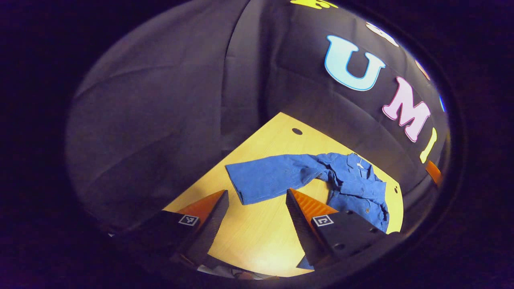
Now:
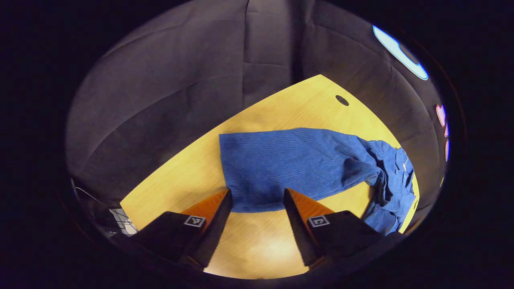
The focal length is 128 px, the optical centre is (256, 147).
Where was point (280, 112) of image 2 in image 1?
[256, 148]
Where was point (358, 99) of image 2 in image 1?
[310, 126]
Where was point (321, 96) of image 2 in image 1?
[282, 130]
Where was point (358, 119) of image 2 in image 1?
[309, 142]
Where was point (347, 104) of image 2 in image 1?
[300, 133]
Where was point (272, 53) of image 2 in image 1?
[243, 99]
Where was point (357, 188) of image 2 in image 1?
[314, 183]
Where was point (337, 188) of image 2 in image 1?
[299, 184]
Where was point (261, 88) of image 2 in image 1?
[235, 127]
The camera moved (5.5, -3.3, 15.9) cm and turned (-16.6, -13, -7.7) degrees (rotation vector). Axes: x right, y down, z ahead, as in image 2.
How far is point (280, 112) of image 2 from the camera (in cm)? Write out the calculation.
Match in image 1: (256, 148)
Lens distortion: too large to triangulate
Estimated depth ≈ 26.0 cm
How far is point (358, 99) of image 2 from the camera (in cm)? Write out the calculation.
Match in image 1: (310, 126)
Lens distortion: too large to triangulate
Estimated depth ≈ 39.1 cm
